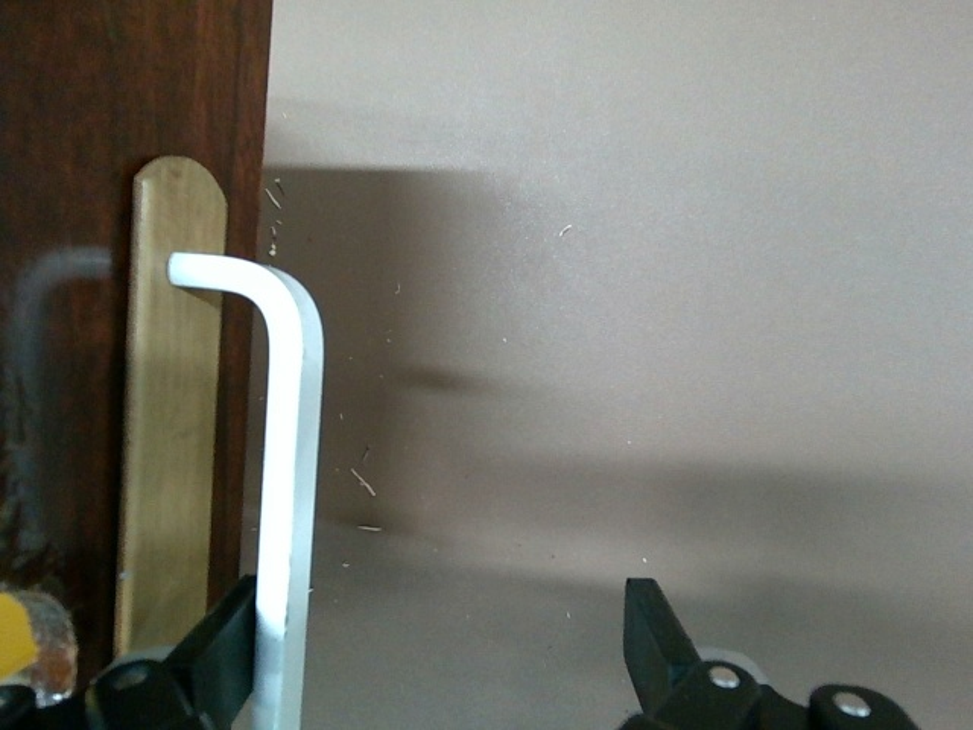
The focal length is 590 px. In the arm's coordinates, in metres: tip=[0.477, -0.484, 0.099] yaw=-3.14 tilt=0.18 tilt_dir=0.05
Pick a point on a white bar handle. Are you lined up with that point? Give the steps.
White bar handle: at (289, 472)
Spot straight below the gripper: (512, 484)
Gap right in the picture ≈ -0.025 m
Gap up in the picture ≈ 0.044 m
Picture right, in the arm's axes = (cos(yaw), sin(yaw)) = (cos(-3.14), sin(-3.14)) = (-1.000, -0.002)
Picture up, in the arm's axes = (-sin(yaw), cos(yaw)) = (0.002, -1.000)
Move = gap right · picture right + gap up · picture up = -0.025 · (-1.000, -0.002) + 0.044 · (0.002, -1.000) = (0.025, -0.044) m
Goal = tip + move = (0.477, -0.484) + (0.025, -0.044) = (0.502, -0.528) m
Distance to move = √(0.025² + (-0.044)²) = 0.051 m
Lined up (within 0.02 m)? 0.051 ≥ 0.02, so no
